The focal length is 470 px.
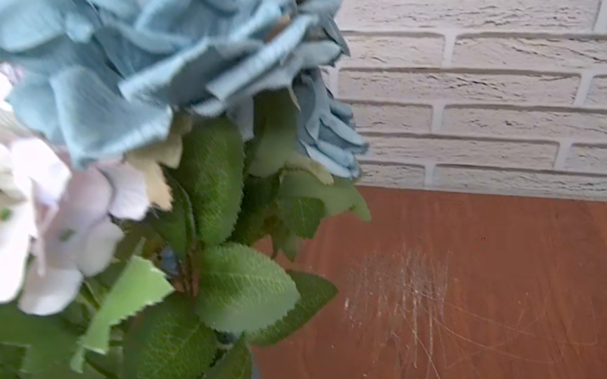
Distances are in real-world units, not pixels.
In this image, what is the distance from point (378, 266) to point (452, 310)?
0.097 metres

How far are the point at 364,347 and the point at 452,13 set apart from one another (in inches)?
14.92

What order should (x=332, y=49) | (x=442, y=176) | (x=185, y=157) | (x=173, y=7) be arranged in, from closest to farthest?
(x=173, y=7)
(x=185, y=157)
(x=332, y=49)
(x=442, y=176)

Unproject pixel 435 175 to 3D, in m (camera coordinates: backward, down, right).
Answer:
(-0.704, -0.020, 0.196)

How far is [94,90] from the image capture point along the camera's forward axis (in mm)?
133

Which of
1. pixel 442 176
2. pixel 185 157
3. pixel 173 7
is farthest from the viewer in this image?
pixel 442 176

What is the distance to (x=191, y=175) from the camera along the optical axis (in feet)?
0.558

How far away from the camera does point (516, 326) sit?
50.8 cm

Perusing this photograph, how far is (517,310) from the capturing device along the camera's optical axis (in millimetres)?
524

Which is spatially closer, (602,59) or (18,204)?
(18,204)

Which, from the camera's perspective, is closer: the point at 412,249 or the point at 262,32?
the point at 262,32

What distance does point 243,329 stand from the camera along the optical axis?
176mm

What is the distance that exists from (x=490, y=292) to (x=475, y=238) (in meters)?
0.080

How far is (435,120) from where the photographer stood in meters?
0.653

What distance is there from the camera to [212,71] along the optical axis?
143 millimetres

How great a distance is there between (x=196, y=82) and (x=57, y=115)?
4.0 cm

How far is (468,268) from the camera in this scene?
56.9cm

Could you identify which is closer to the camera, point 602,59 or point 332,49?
point 332,49

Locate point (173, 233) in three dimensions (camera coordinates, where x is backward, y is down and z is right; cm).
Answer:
(-17.1, 1.5, -4.7)

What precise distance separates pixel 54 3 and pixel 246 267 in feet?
0.331

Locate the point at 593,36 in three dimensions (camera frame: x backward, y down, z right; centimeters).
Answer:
(-55.3, -17.0, 34.3)

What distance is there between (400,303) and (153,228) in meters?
0.419

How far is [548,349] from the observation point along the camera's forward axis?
0.486m
